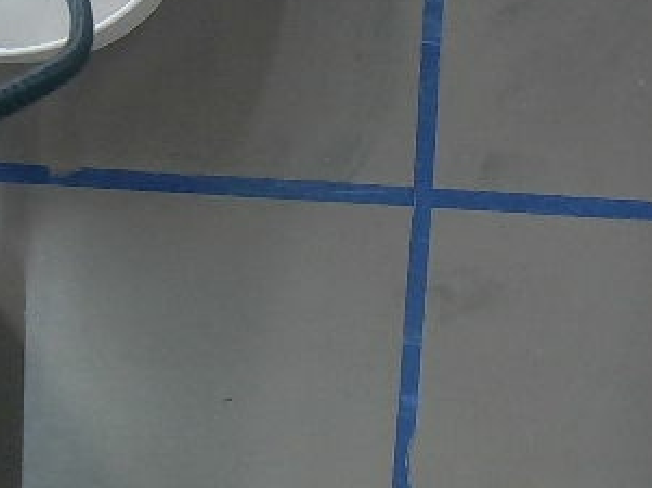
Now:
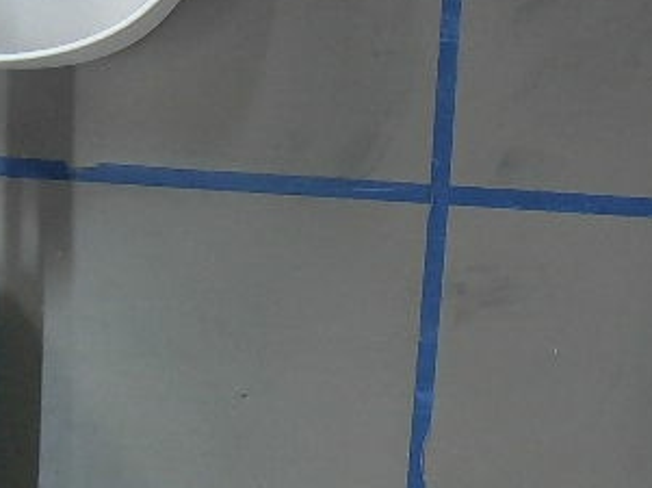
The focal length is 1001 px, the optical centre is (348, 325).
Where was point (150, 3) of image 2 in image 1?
[131, 6]
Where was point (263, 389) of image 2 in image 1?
[247, 393]
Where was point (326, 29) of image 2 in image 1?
[308, 32]
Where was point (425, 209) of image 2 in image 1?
[408, 211]
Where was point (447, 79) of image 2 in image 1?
[429, 81]
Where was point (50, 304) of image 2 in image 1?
[33, 309]
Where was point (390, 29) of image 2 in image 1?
[373, 32]
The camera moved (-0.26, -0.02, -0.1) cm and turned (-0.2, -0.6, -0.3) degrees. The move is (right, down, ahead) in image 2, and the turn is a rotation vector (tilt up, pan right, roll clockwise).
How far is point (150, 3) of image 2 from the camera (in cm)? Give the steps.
In image 1: (131, 6)
Lens distortion: small
Corrected for the turn = (131, 6) rotated by (0.2, 0.6, 0.3) degrees = (143, 2)
Disparity in x = 143 - 150 = -7 px, too small to triangulate
Depth by eye ≈ 46.5 cm
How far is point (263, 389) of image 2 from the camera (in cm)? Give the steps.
In image 1: (247, 393)
Lens distortion: small
Corrected for the turn = (247, 393) rotated by (0.2, 0.6, 0.3) degrees = (257, 389)
Disparity in x = 257 - 263 = -6 px, too small to triangulate
Depth by eye ≈ 51.6 cm
